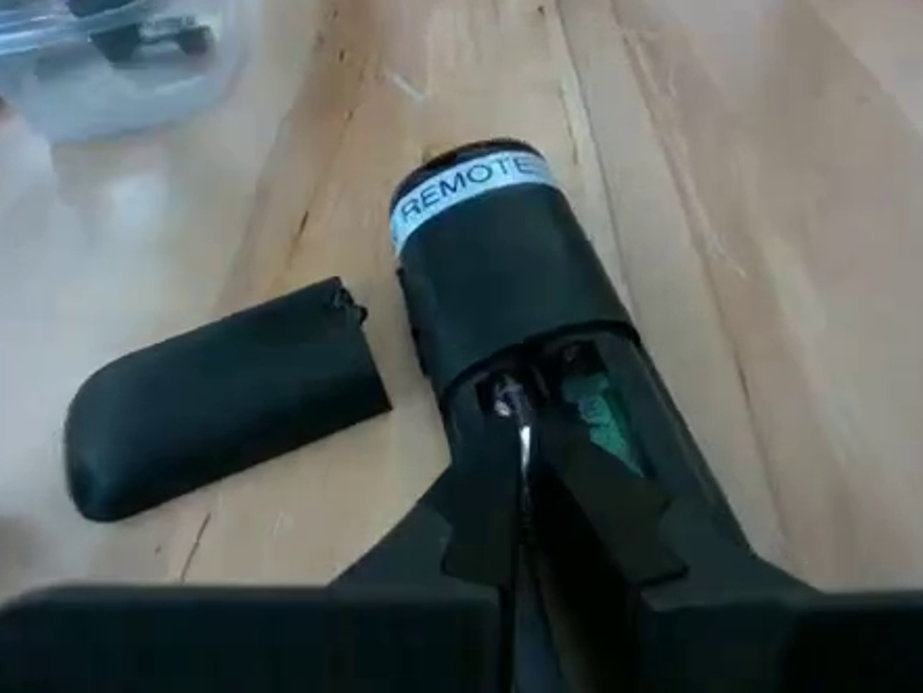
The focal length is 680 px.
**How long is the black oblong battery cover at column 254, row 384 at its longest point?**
6.7 cm

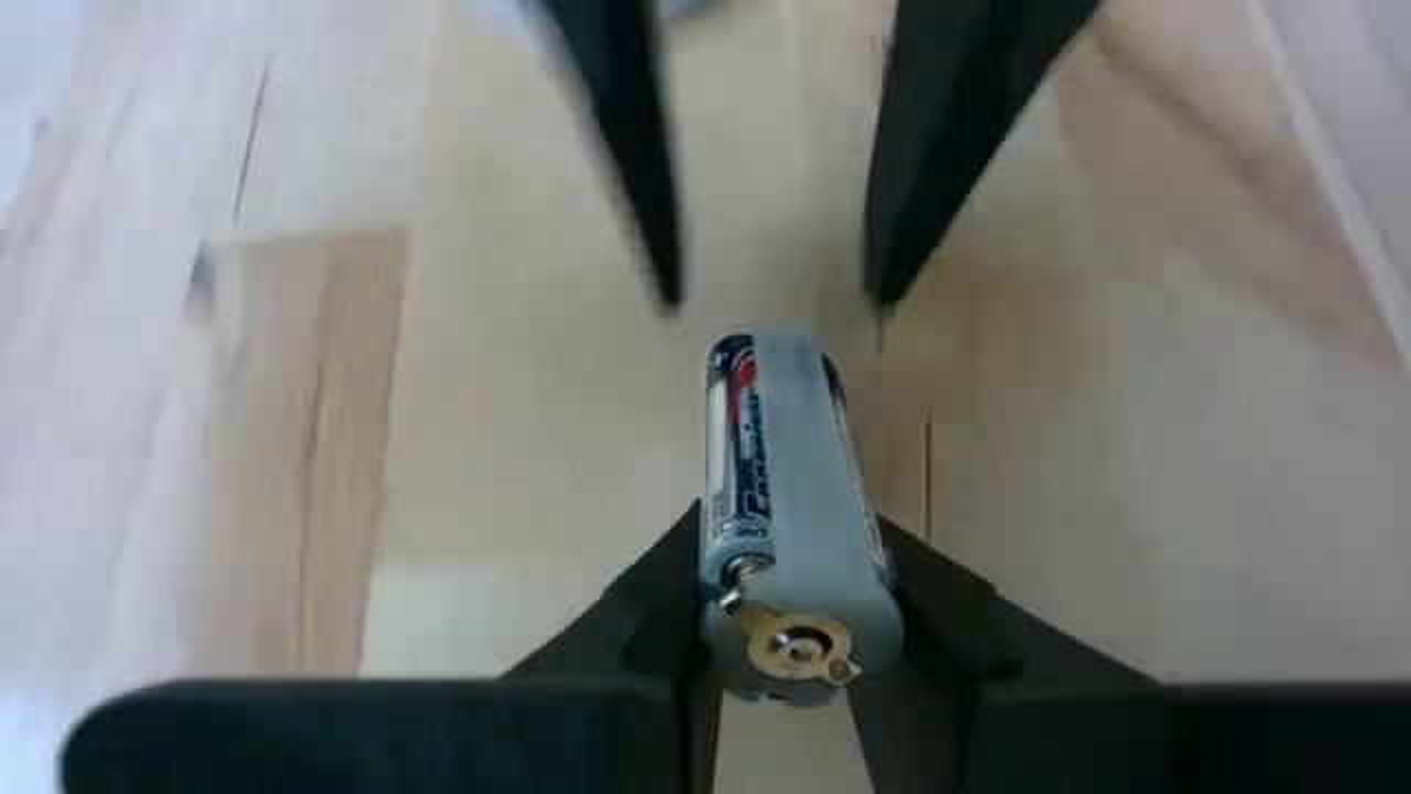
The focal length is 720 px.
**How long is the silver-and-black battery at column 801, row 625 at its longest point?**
4.7 cm

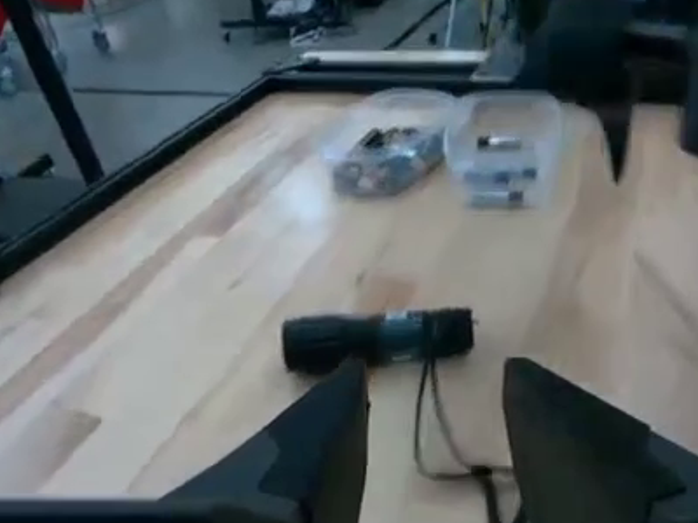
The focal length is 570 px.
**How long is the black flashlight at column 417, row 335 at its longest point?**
10.9 cm

